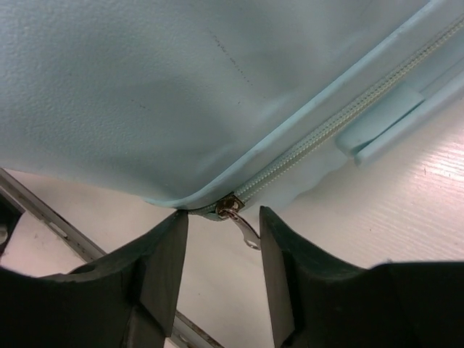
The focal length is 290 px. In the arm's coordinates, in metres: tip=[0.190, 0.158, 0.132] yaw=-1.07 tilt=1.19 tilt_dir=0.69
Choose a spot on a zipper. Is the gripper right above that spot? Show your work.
Zipper: pixel (235, 201)
Where the gripper would land: (223, 213)
Offset right in the picture ≈ 0.010 m
Offset up in the picture ≈ 0.005 m
Picture right, in the arm's axes = (cos(yaw), sin(yaw)) = (cos(-1.07), sin(-1.07)) = (0.480, -0.877)
Picture up, in the arm's axes = (-sin(yaw), cos(yaw)) = (0.877, 0.480)
Move = offset right × picture right + offset up × picture up = 0.010 × (0.480, -0.877) + 0.005 × (0.877, 0.480) = (0.009, -0.006) m
Target = tip + move = (0.190, 0.158) + (0.009, -0.006) = (0.199, 0.152) m
Distance to move = √(0.009² + (-0.006)²) = 0.011 m
Lined up (within 0.02 m)? 0.011 < 0.02, so yes
